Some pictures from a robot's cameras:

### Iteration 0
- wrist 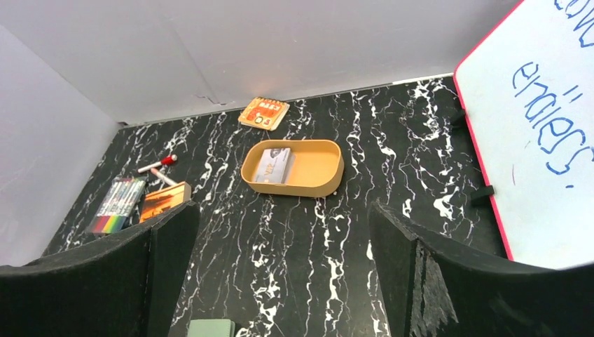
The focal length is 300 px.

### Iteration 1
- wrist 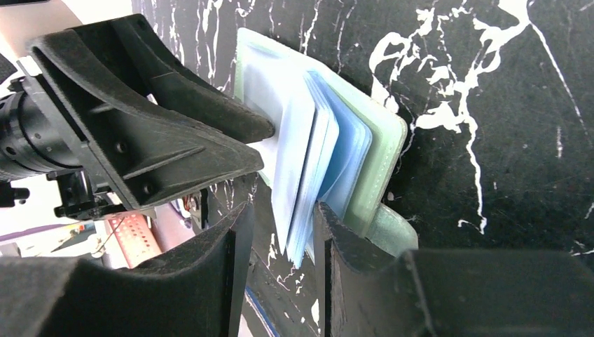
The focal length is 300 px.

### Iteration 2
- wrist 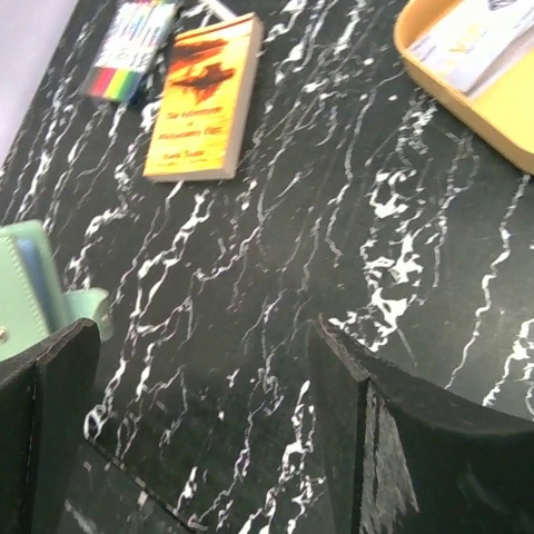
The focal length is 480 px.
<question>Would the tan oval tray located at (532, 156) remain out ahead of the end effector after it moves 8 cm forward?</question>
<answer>Yes</answer>
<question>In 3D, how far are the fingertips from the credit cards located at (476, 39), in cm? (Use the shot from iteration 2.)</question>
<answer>35.9 cm</answer>
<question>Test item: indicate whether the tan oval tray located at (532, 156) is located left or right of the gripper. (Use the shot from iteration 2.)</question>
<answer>Right</answer>
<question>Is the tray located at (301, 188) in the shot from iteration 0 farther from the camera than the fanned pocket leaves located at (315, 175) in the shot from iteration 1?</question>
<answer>Yes</answer>
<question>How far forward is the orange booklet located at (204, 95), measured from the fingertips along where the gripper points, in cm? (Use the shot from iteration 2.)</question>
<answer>38.8 cm</answer>
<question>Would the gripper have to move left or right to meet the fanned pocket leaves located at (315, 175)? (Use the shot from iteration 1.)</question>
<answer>Right</answer>
